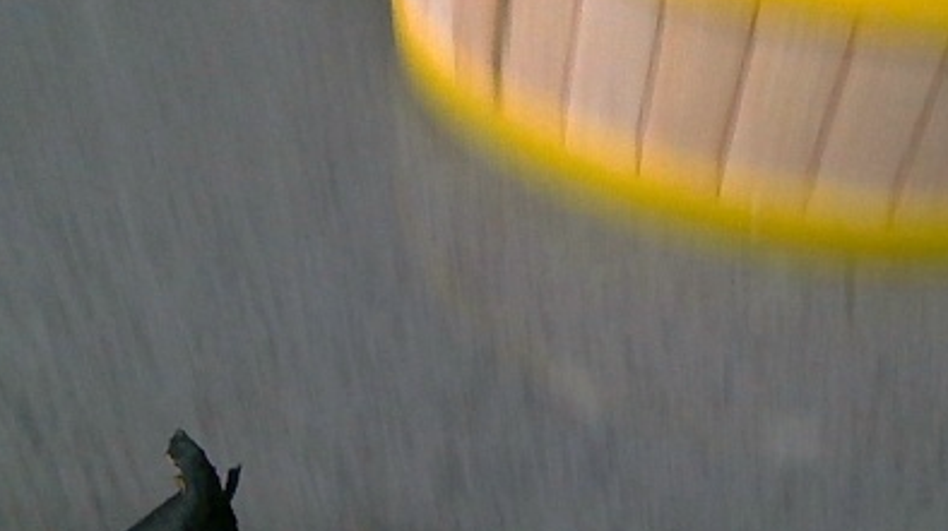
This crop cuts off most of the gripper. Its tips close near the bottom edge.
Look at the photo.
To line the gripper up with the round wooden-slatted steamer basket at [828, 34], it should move 4.3 cm to the right and 2.7 cm up.
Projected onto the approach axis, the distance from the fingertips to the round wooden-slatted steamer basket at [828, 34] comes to 9.5 cm.
